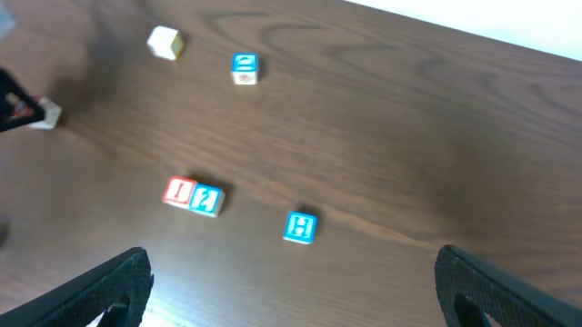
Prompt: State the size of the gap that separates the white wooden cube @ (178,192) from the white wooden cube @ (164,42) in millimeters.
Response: 182 mm.

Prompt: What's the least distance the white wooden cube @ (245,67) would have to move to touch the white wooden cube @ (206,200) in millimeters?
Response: 152 mm.

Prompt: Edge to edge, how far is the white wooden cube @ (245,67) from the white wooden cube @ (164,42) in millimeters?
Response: 85 mm.

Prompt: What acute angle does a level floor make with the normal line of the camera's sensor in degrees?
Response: 72°.

